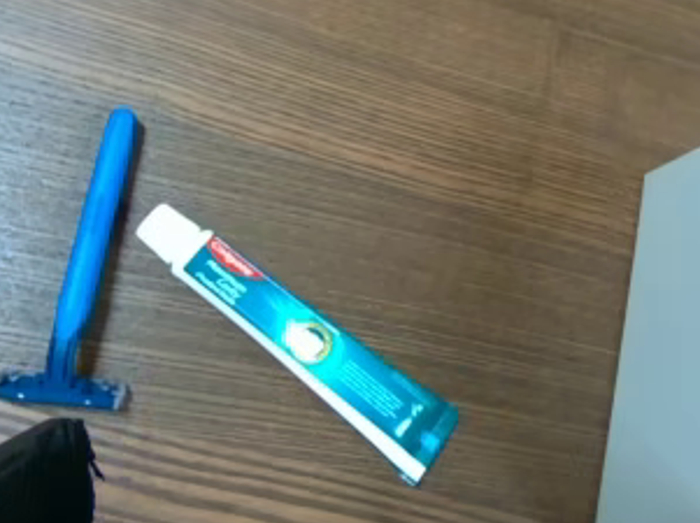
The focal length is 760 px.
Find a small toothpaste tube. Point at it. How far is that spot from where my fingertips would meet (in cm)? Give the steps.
Where the fingertips would meet: at (451, 457), depth ≈ 9.5 cm
Small toothpaste tube: at (403, 419), depth ≈ 29.6 cm
Ahead = object depth - fingertip depth = 29.6 - 9.5 = 20.1 cm
Right of the fingertips ≈ -2.1 cm
Down from the fingertips ≈ 5.6 cm
Total distance = √(ahead² + right² + down²) = √(20.1² + (-2.1)² + 5.6²) = 21.0 cm
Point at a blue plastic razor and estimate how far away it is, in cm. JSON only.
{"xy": [56, 387], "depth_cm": 26.4}
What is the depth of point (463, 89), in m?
0.348
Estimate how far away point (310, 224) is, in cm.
31.4
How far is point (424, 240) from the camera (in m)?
0.325
